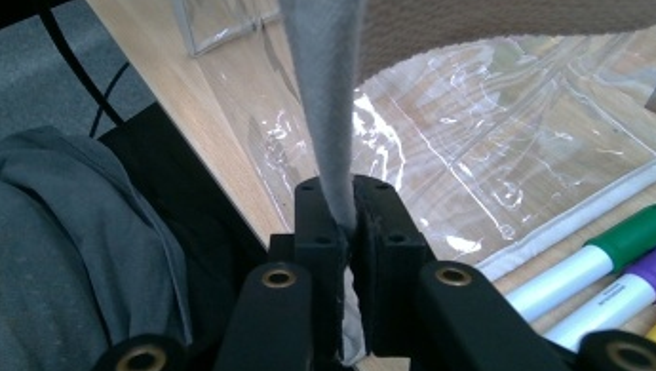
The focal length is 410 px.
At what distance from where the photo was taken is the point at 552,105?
0.843 feet

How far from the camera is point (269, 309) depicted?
62 mm

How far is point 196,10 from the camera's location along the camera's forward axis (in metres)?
0.33

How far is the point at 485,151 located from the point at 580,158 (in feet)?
0.17

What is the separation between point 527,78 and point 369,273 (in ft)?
0.78

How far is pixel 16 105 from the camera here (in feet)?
4.01

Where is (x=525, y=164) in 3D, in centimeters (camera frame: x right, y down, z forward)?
(11.0, -1.2, 23.5)

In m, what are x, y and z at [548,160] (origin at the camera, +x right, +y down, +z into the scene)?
(0.122, -0.014, 0.235)

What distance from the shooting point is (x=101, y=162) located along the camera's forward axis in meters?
0.31

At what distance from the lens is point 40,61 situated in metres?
1.33

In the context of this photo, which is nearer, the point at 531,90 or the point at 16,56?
the point at 531,90

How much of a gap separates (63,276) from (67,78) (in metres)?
1.33

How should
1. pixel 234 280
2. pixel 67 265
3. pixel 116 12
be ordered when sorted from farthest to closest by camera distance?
pixel 116 12
pixel 234 280
pixel 67 265

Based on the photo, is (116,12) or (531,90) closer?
(531,90)

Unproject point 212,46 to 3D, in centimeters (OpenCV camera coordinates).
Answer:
(-8.7, -10.4, 30.4)

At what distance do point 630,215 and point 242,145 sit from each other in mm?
212

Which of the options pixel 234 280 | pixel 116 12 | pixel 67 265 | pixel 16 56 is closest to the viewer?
pixel 67 265

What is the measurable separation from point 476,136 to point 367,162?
6.6 cm

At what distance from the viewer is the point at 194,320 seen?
0.762 ft

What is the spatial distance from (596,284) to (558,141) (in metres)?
0.09

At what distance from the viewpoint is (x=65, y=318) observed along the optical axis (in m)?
0.19

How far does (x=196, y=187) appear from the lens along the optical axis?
29.1 centimetres

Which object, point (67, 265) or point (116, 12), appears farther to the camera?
point (116, 12)
